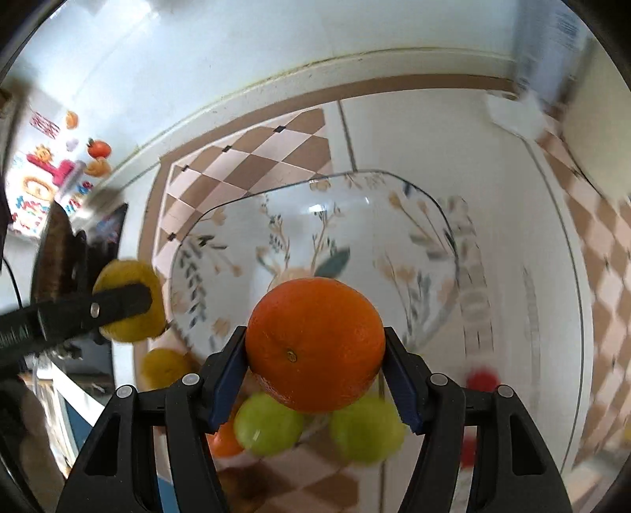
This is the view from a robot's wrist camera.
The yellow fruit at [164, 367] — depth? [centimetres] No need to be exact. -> 19cm
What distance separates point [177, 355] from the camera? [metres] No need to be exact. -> 0.22m
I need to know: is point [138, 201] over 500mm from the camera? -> no
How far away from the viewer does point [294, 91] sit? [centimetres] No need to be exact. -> 28cm
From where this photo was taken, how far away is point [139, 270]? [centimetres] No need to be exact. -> 12cm
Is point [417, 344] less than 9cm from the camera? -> no
